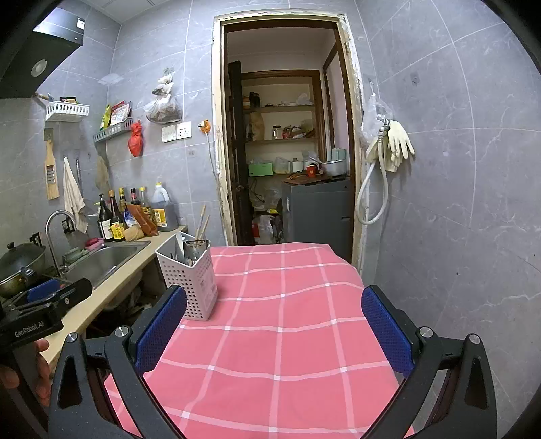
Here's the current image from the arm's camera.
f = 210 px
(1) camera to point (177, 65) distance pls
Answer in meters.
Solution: Approximately 0.784 m.
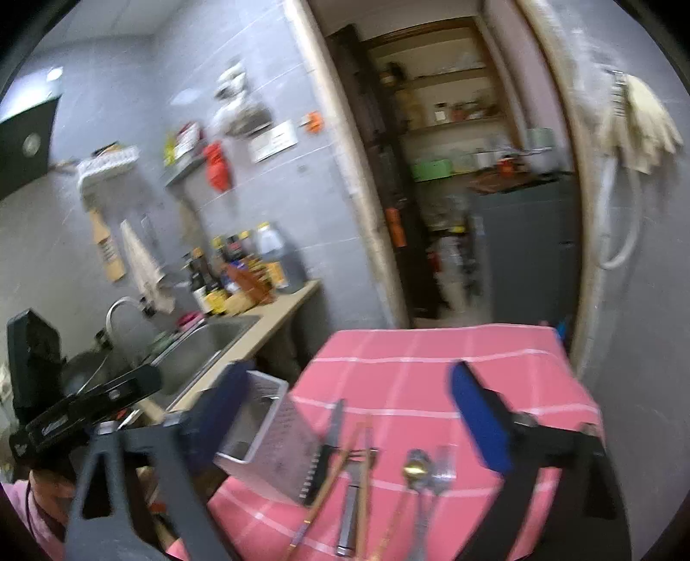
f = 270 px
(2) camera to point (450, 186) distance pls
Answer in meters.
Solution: Approximately 1.747 m.
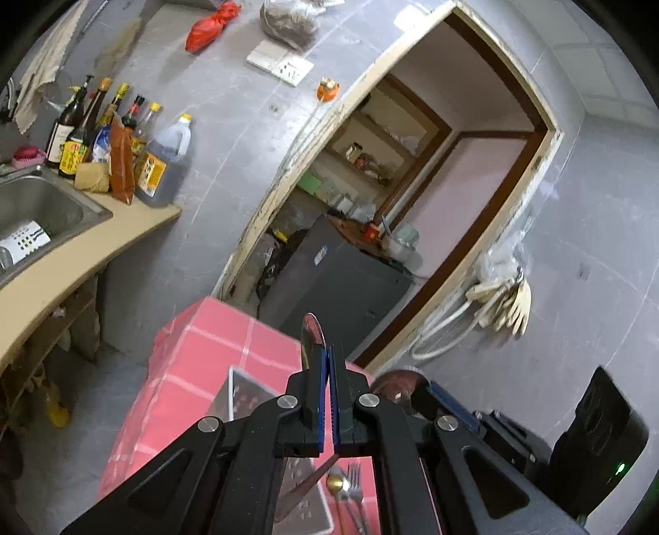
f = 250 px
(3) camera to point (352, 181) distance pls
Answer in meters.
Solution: Approximately 1.954 m.
